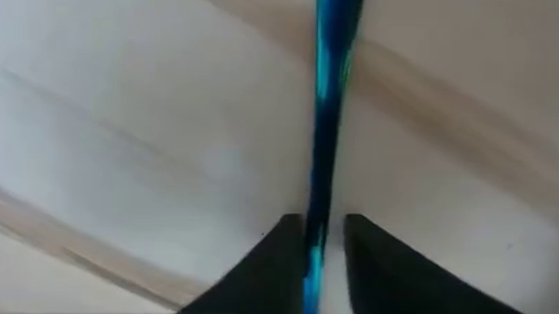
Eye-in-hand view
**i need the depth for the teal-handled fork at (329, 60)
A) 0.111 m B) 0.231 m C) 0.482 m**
A)

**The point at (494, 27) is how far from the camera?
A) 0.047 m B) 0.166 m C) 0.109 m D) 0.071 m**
C)

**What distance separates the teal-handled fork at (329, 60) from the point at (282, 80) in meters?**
0.014 m

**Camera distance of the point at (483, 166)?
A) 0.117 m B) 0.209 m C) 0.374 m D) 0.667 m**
A)

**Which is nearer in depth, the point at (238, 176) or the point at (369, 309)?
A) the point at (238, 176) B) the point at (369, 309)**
B)

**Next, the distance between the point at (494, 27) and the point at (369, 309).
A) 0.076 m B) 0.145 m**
A)

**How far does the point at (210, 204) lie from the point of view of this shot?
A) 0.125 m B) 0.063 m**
A)

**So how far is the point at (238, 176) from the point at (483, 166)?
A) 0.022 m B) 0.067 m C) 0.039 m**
B)

